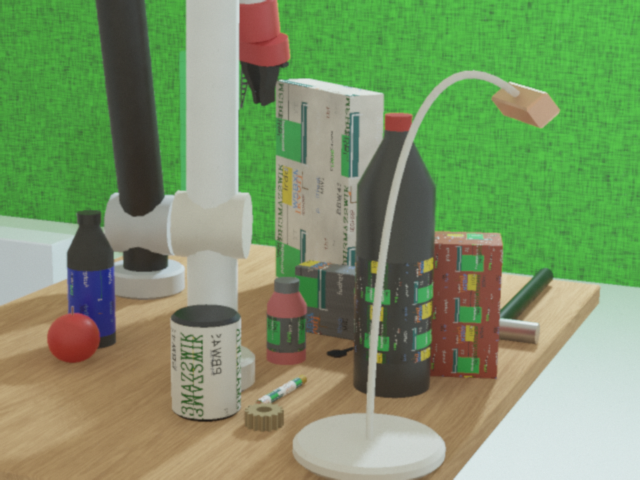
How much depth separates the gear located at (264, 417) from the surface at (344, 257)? 0.40 m
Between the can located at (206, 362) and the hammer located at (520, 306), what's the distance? 0.55 m
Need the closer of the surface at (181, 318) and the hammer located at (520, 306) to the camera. The surface at (181, 318)
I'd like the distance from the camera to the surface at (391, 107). 4.71 m
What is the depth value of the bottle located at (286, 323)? 1.54 m
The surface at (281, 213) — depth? 1.88 m
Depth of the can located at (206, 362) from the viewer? 1.35 m
